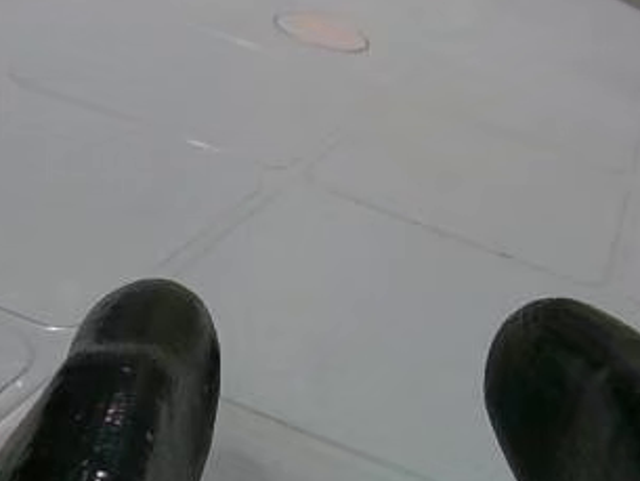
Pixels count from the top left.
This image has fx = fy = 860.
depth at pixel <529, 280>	10 inches
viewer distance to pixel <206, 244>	9 inches
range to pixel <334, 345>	8 inches
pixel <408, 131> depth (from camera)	14 inches
